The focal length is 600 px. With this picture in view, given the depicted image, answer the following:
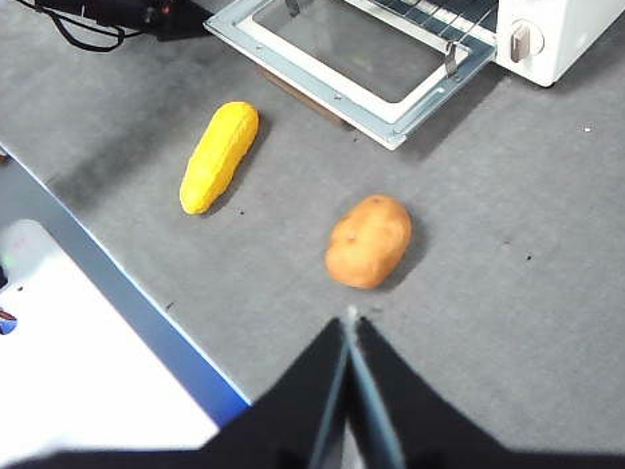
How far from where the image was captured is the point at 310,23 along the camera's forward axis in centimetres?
72.2

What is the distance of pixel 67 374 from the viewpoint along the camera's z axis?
0.550 metres

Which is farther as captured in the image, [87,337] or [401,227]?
[87,337]

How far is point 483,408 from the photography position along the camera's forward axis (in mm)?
470

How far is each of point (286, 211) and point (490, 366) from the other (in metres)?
0.240

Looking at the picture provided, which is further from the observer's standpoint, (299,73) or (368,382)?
(299,73)

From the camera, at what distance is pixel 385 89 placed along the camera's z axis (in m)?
0.638

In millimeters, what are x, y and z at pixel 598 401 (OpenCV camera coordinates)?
(218, 128, 455)

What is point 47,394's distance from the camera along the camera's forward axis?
544 mm

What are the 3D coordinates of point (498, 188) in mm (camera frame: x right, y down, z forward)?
(176, -44, 562)

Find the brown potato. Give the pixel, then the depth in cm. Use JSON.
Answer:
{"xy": [368, 241], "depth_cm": 50.1}

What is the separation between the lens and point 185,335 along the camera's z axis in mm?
551

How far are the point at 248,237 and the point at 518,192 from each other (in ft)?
0.851

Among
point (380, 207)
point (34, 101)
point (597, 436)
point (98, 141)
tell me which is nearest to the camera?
point (597, 436)

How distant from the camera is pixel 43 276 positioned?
60.6 centimetres

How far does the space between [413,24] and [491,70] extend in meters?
0.097

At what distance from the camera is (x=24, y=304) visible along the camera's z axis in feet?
1.948

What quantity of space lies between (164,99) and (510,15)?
0.387 meters
